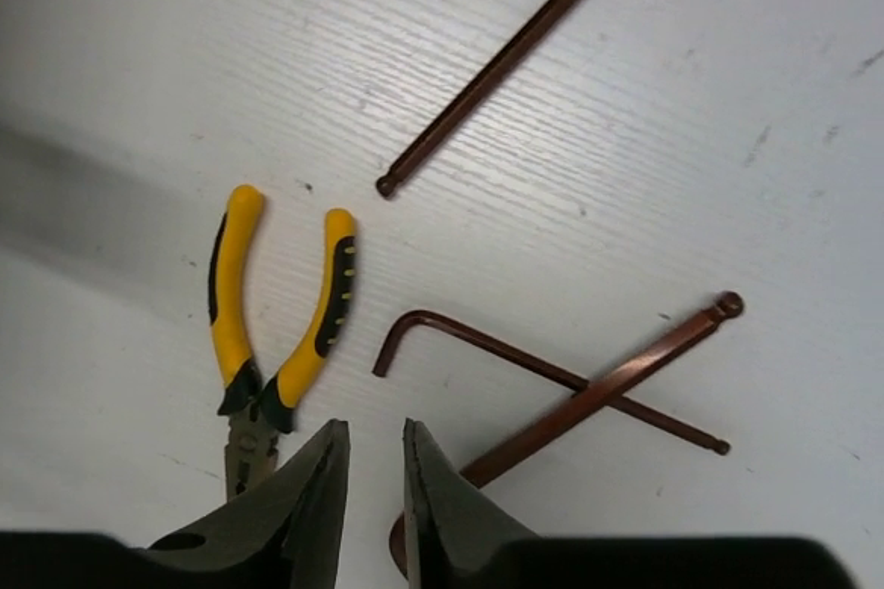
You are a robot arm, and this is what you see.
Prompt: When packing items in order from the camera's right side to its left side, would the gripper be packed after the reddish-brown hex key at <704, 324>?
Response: Yes.

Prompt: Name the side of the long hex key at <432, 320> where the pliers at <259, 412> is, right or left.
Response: Left.

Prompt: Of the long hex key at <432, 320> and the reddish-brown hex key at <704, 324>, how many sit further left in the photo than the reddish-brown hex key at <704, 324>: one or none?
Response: One.

